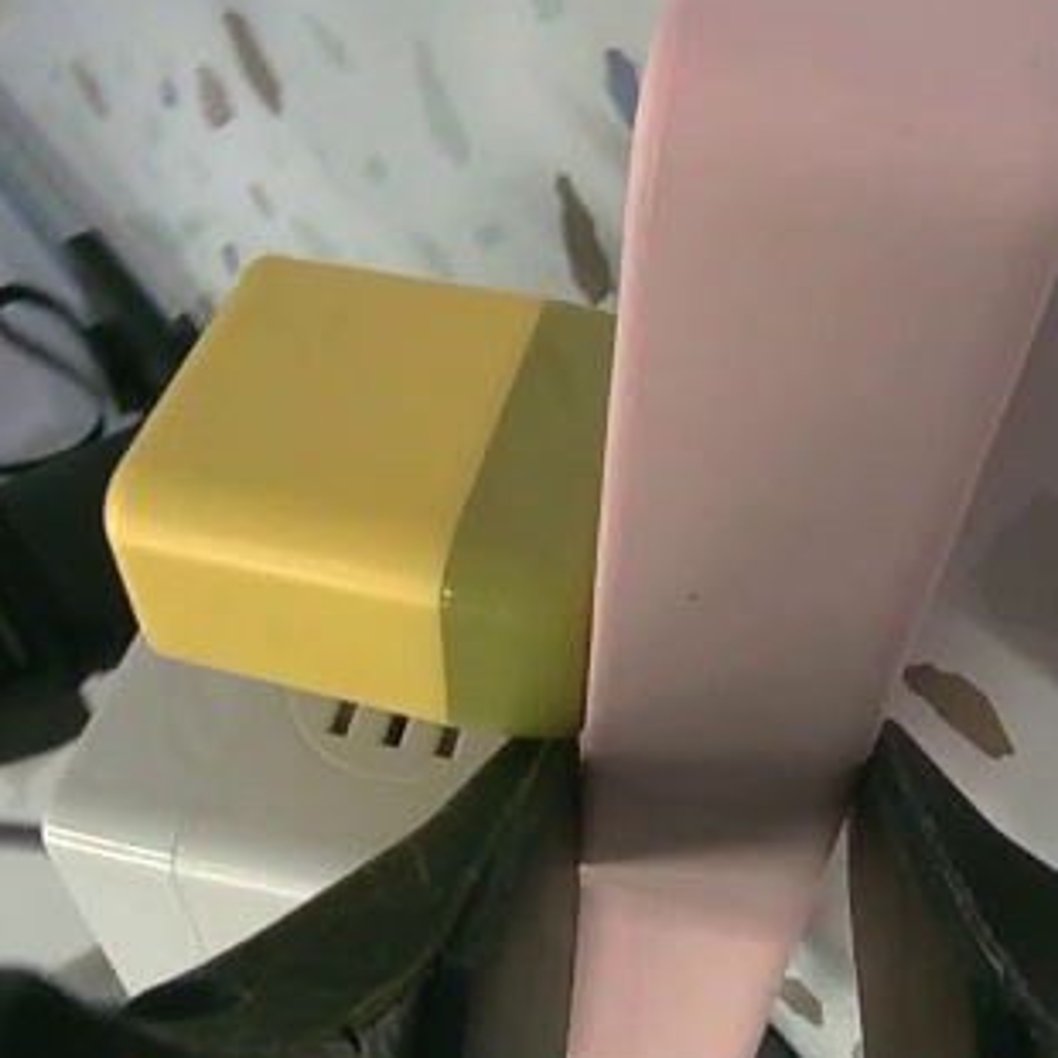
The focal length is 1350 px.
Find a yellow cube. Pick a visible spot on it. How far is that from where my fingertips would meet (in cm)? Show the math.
Where the fingertips would meet: at (717, 742), depth: about 14.9 cm
Yellow cube: at (349, 510), depth: about 12.0 cm
Ahead = object depth - fingertip depth = 12.0 - 14.9 = -2.9 cm
Right of the fingertips: about -3.2 cm
Down from the fingertips: about -2.4 cm
Straight-line distance = sqrt(ahead^2 + right^2 + down^2) = sqrt((-2.9)^2 + (-3.2)^2 + (-2.4)^2) = 4.9 cm
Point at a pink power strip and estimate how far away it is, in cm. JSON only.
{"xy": [865, 141], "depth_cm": 7.8}
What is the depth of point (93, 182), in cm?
40.7
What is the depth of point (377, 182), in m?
0.24
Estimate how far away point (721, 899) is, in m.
0.14
